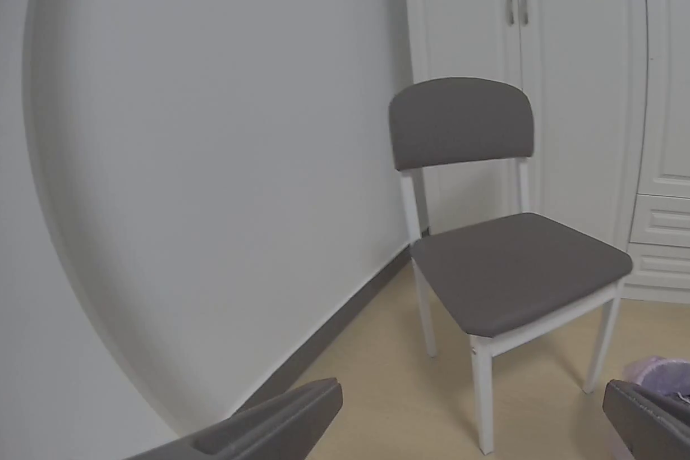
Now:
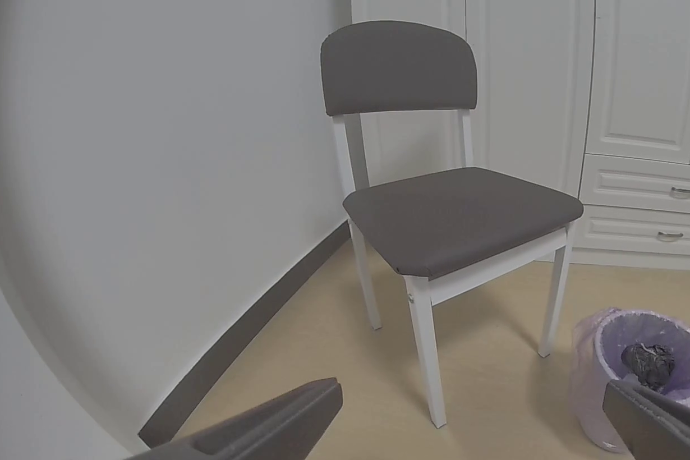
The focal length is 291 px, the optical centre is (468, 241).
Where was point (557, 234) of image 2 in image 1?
[607, 288]
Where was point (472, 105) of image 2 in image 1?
[529, 153]
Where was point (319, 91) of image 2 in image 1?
[381, 128]
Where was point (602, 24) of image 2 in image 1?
[653, 65]
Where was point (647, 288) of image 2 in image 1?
out of view
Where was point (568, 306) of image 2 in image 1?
[615, 343]
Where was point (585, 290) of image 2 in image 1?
[633, 327]
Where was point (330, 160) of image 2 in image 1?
[391, 192]
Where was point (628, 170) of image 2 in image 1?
[680, 211]
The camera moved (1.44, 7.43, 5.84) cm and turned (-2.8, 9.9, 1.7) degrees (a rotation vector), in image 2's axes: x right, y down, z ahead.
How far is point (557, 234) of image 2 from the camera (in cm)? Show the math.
Match in image 1: (607, 288)
Lens distortion: too large to triangulate
Estimated depth ≈ 54.7 cm
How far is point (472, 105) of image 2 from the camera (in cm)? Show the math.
Match in image 1: (529, 153)
Lens distortion: too large to triangulate
Estimated depth ≈ 72.5 cm
